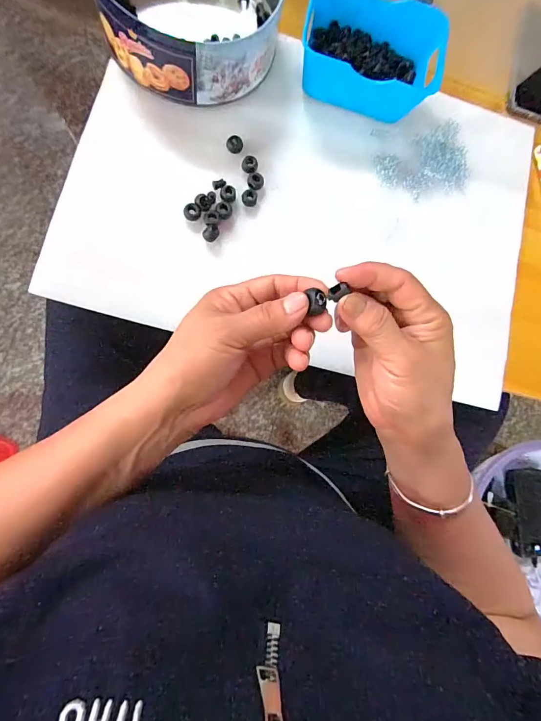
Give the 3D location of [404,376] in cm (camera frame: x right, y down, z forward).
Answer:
(8.3, 0.9, 23.0)

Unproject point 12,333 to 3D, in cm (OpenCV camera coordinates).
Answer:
(-58.7, -6.4, 85.1)

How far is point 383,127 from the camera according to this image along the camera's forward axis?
425mm

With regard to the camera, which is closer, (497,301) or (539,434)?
(497,301)

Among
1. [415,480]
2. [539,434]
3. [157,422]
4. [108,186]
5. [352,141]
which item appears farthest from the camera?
[539,434]

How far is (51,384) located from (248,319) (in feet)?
1.125

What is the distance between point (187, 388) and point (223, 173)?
11.18 inches

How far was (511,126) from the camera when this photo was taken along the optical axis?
45.5 cm

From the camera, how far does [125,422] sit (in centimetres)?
23.7

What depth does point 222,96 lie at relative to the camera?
38.5 cm

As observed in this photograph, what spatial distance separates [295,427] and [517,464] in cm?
46.1

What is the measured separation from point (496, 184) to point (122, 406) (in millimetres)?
495

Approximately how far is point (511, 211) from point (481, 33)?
0.321 m

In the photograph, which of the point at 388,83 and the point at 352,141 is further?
the point at 352,141

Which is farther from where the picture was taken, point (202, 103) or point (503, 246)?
point (503, 246)

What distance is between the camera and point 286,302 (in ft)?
0.769

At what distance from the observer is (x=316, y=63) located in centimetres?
37.4

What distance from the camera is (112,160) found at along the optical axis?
0.373 metres

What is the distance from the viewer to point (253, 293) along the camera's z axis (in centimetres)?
25.2

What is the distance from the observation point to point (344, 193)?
42.5 cm

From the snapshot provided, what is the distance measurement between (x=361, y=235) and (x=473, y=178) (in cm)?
16.3

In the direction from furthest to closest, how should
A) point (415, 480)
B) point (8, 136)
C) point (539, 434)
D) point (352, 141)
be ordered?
point (539, 434) → point (8, 136) → point (352, 141) → point (415, 480)

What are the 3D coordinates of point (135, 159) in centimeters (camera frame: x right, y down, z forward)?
(-14.2, -21.2, 38.1)
